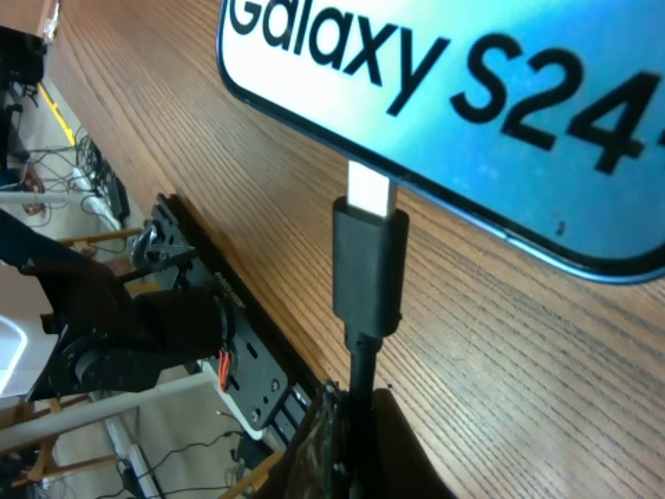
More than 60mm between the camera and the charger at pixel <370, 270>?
yep
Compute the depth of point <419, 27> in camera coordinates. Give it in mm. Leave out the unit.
53
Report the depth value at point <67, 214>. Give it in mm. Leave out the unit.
2704
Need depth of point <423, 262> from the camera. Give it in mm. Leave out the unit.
295
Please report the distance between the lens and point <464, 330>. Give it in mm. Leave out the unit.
278
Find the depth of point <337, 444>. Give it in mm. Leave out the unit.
70
